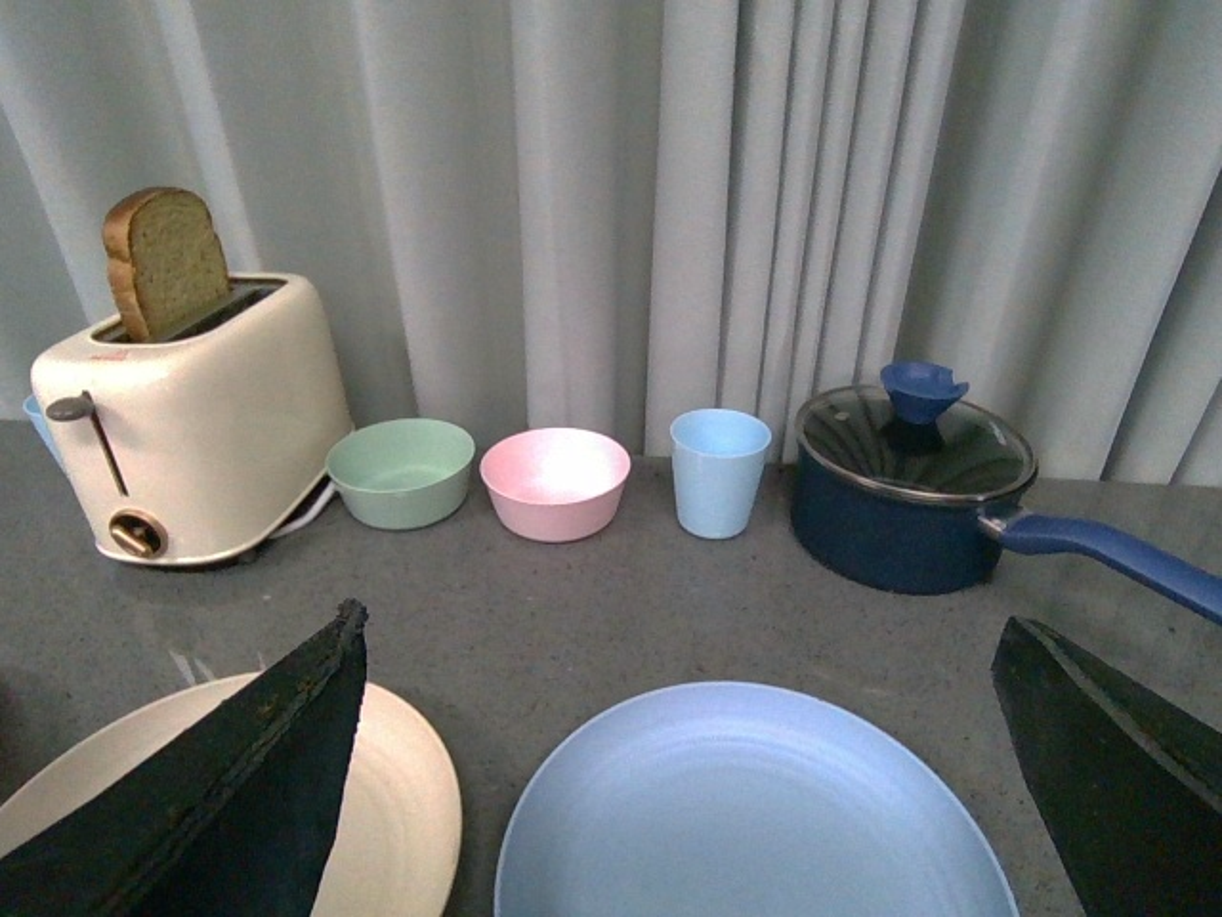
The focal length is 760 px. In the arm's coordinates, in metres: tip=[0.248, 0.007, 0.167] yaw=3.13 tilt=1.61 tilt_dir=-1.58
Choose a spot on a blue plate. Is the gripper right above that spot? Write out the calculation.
Blue plate: pixel (753, 820)
Where the gripper would land: below the picture
Gap right in the picture ≈ 0.054 m
Gap up in the picture ≈ 0.175 m
Picture right, in the arm's axes = (cos(yaw), sin(yaw)) = (cos(3.13), sin(3.13)) = (-1.000, 0.012)
Picture up, in the arm's axes = (-sin(yaw), cos(yaw)) = (-0.012, -1.000)
Move = gap right × picture right + gap up × picture up = 0.054 × (-1.000, 0.012) + 0.175 × (-0.012, -1.000) = (-0.056, -0.174) m
Goal = tip + move = (0.248, 0.007) + (-0.056, -0.174) = (0.192, -0.167) m
Distance to move = √((-0.056)² + (-0.174)²) = 0.183 m
Lined up (within 0.02 m)? 0.183 ≥ 0.02, so no
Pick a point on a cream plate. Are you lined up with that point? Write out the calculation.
Cream plate: pixel (413, 801)
Where the gripper would land: below the picture
Gap right in the picture ≈ -0.113 m
Gap up in the picture ≈ 0.173 m
Picture right, in the arm's axes = (cos(yaw), sin(yaw)) = (cos(3.13), sin(3.13)) = (-1.000, 0.012)
Picture up, in the arm's axes = (-sin(yaw), cos(yaw)) = (-0.012, -1.000)
Move = gap right × picture right + gap up × picture up = -0.113 × (-1.000, 0.012) + 0.173 × (-0.012, -1.000) = (0.111, -0.174) m
Goal = tip + move = (0.248, 0.007) + (0.111, -0.174) = (0.359, -0.167) m
Distance to move = √(0.111² + (-0.174)²) = 0.206 m
Lined up (within 0.02 m)? 0.206 ≥ 0.02, so no
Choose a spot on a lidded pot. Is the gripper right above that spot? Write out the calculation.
Lidded pot: pixel (913, 488)
Where the gripper would land: below the picture
Gap right in the picture ≈ 0.180 m
Gap up in the picture ≈ 0.351 m
Picture right, in the arm's axes = (cos(yaw), sin(yaw)) = (cos(3.13), sin(3.13)) = (-1.000, 0.012)
Picture up, in the arm's axes = (-sin(yaw), cos(yaw)) = (-0.012, -1.000)
Move = gap right × picture right + gap up × picture up = 0.180 × (-1.000, 0.012) + 0.351 × (-0.012, -1.000) = (-0.184, -0.349) m
Goal = tip + move = (0.248, 0.007) + (-0.184, -0.349) = (0.064, -0.342) m
Distance to move = √((-0.184)² + (-0.349)²) = 0.395 m
Lined up (within 0.02 m)? 0.395 ≥ 0.02, so no
